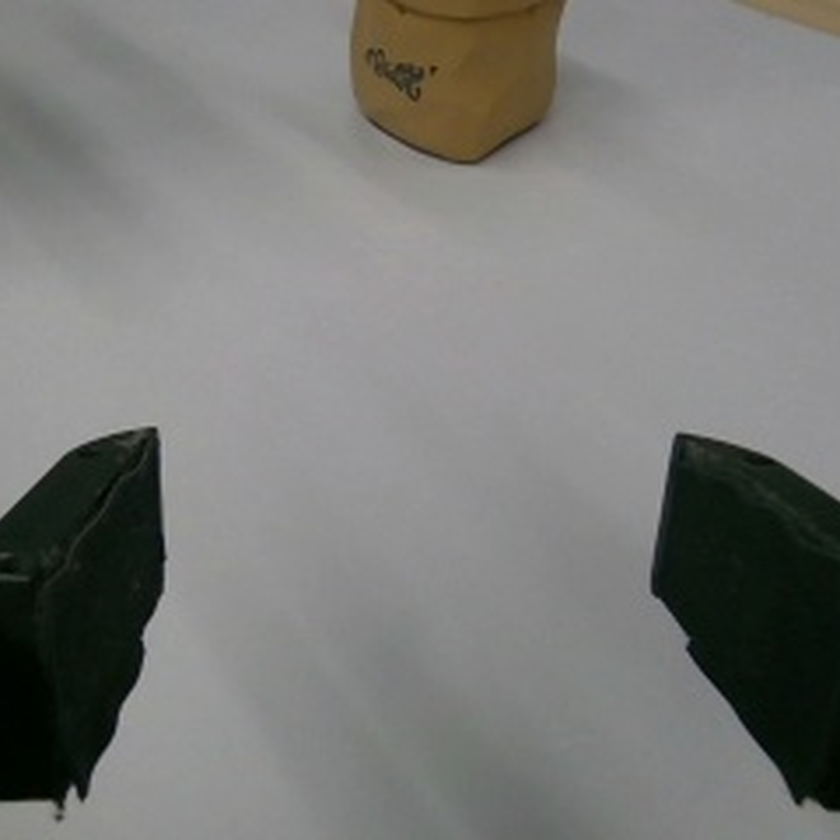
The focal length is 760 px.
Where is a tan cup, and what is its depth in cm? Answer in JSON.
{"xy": [453, 57], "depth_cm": 27.3}
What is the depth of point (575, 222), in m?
0.278
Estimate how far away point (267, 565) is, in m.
0.206
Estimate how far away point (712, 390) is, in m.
0.226
